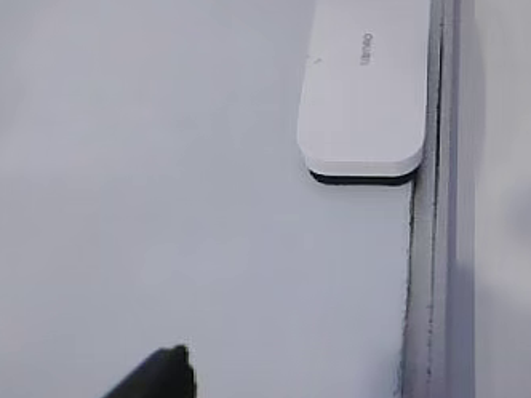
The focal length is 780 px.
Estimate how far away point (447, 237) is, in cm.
37.2
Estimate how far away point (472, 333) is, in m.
0.34
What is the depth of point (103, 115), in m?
0.42
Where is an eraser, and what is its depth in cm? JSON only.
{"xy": [368, 77], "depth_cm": 38.8}
